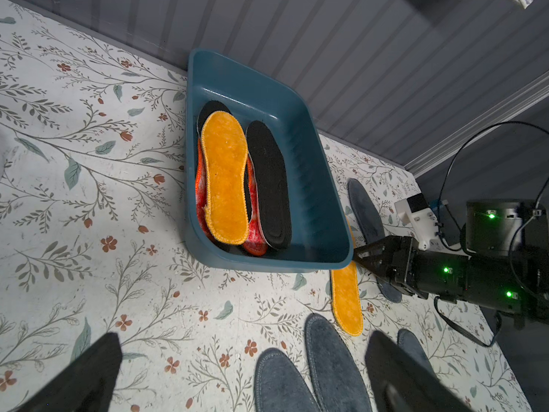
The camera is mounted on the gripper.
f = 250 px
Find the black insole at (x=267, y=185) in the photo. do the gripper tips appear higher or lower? Lower.
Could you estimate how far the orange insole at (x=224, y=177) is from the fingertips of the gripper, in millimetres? 265 mm.
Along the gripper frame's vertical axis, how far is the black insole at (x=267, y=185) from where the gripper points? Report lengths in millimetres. 68 mm down.
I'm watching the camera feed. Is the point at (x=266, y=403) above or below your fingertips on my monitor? Below.
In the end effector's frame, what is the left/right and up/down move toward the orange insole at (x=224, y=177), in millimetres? 24 mm left, 39 mm down.
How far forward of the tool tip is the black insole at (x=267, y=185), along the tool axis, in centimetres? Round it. 30 cm.
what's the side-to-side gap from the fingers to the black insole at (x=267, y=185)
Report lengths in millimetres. 40 mm right.
